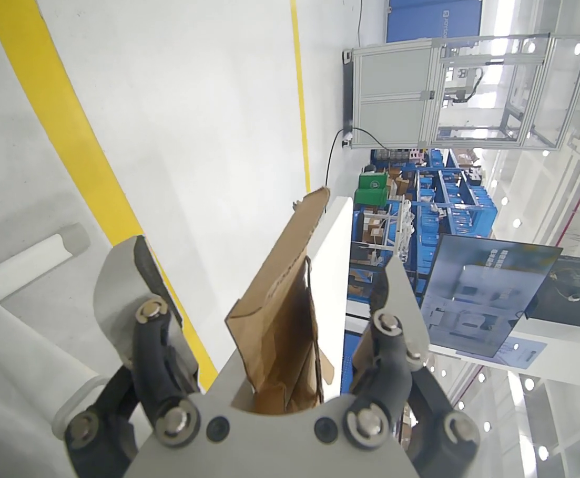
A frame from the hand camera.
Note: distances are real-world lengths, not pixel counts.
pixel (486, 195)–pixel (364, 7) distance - 3.2 metres
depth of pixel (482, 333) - 2.4 metres
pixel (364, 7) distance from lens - 3.2 metres
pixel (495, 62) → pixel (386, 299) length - 3.3 metres
